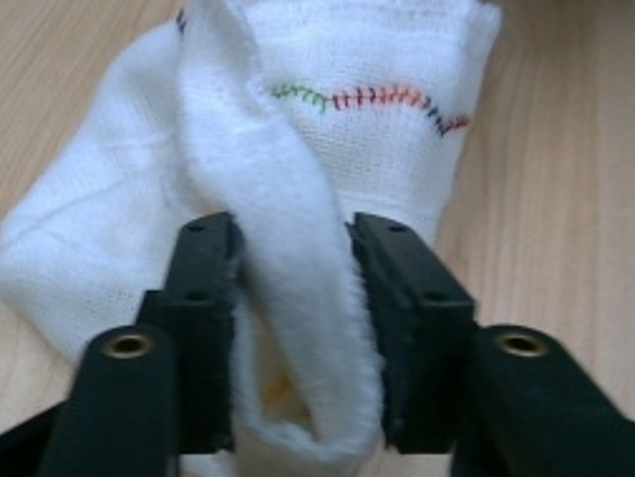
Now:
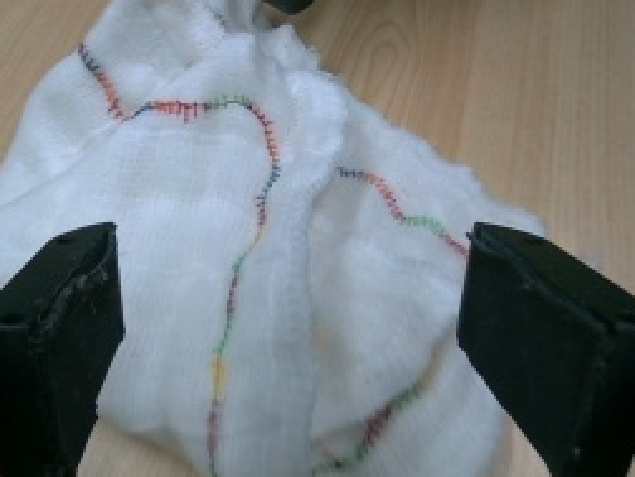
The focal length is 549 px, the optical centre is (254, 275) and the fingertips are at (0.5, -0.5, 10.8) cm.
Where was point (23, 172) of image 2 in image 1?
[105, 159]
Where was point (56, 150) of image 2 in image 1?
[143, 135]
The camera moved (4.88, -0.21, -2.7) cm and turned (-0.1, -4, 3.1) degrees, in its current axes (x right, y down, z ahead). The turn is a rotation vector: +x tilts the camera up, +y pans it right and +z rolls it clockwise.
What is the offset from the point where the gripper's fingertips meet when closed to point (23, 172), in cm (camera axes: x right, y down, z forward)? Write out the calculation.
In image 1: (105, 159)
Lens distortion: small
Without the rotation = (105, 159) rotated by (0.1, 4, -3.1) degrees = (139, 167)
Parallax in x = 139 - 23 = 116 px
Pixels from centre = 139 - 254 = -115 px
Depth = (focal length × move right - pixels from centre × move ahead) / parallax = (549 × 4.88 - (-115) × (-2.7)) / 116 = (2679.12 - 310.5) / 116 = 2368.62 / 116 = 20.4 cm
Right of the camera = (x - centre x) × depth / focal length = (23 - 254) × 20.4 / 549 = -8.6 cm
Down from the camera = (y - centre y) × depth / focal length = (172 - 275) × 20.4 / 549 = -3.8 cm
Offset = (right, down, depth) - fingertips = (-8.6, -3.8, 20.4) - (0.5, -0.5, 10.8) = (-9.1, -3.3, 9.6) cm
Between the fingers? no
